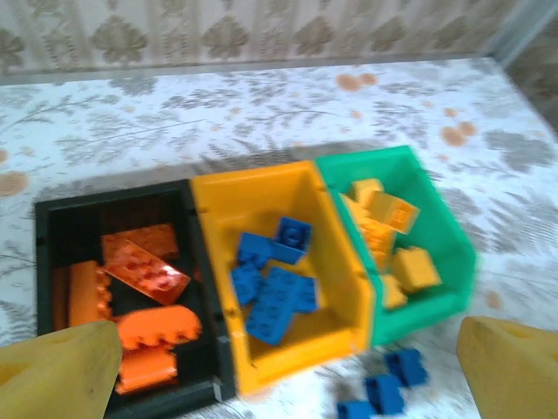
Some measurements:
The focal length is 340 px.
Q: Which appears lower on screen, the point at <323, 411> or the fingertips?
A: In the photo, the point at <323, 411> appears lower than the fingertips.
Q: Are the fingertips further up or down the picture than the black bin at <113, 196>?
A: The fingertips are further down in the picture.
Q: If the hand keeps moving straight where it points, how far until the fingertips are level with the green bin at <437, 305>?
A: It's 186 millimetres.
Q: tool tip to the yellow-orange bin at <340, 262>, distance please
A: It's 217 millimetres.
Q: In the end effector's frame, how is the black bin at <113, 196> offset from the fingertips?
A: In the end effector's own frame, reaching the black bin at <113, 196> takes a move of 140 millimetres to the left, 39 millimetres down and 183 millimetres forward.
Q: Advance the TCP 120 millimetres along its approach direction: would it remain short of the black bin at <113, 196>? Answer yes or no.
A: yes
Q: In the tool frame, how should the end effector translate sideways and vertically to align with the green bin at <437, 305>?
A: The alignment correction needed for the green bin at <437, 305> in gripper coordinates is 149 millimetres to the right and 155 millimetres down.
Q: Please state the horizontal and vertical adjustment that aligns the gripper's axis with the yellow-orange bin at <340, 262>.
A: It's 50 millimetres to the right and 103 millimetres down.
